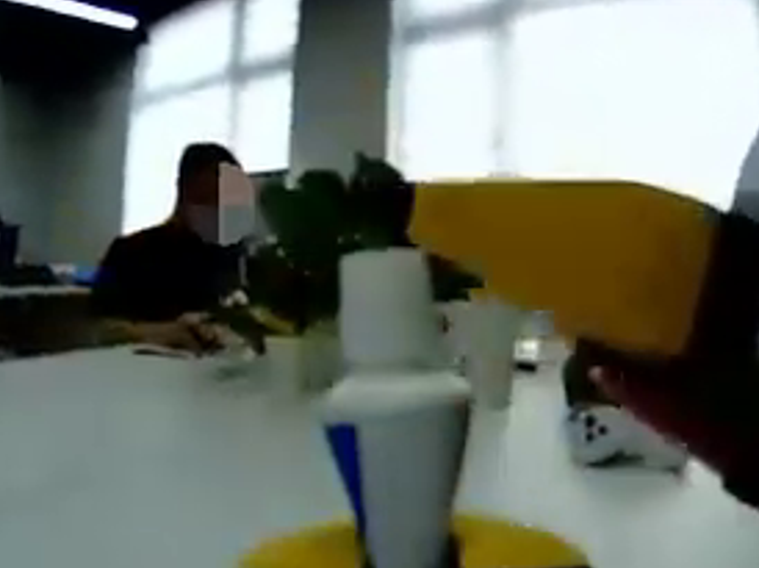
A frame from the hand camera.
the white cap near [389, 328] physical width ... 15 mm.
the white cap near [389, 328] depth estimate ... 88 mm.
